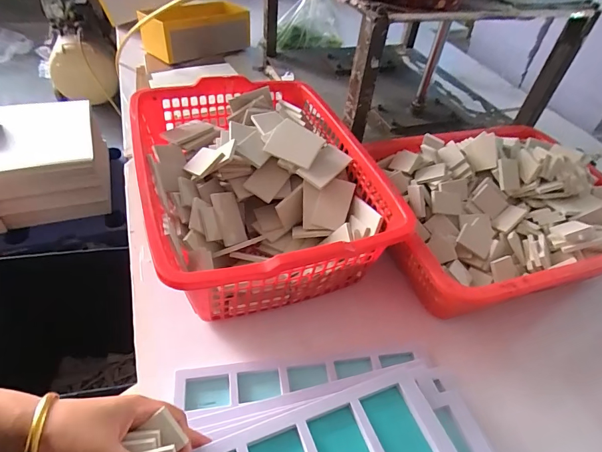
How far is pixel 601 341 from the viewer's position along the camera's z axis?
616 millimetres

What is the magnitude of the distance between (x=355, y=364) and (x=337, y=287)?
0.414 ft

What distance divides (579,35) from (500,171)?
1.141 ft

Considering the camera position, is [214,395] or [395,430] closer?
[395,430]

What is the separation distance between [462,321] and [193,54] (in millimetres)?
1097

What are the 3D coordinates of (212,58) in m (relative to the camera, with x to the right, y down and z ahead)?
(-0.260, -0.492, 1.109)

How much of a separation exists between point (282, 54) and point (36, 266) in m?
0.85

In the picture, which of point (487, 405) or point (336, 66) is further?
point (336, 66)

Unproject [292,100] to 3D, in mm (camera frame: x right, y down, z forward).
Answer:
(-17, -261, 784)

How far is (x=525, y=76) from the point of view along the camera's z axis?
129.0 centimetres

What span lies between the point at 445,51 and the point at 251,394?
1.31m

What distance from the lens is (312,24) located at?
1.11m

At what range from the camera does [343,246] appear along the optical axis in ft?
1.55

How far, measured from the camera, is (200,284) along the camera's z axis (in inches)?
16.86

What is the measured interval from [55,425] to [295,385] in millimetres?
283

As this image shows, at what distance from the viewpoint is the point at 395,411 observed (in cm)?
44.1

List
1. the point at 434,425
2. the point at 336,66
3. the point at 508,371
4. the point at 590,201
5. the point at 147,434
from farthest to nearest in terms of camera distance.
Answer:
the point at 336,66
the point at 590,201
the point at 508,371
the point at 434,425
the point at 147,434

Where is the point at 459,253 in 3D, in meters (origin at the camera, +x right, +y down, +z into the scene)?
(0.259, 0.045, 0.617)

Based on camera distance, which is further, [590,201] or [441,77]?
[441,77]

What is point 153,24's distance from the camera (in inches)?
41.58

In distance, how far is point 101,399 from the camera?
0.34 metres

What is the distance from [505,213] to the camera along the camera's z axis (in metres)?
0.65

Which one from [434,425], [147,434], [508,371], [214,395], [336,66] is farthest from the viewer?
[336,66]
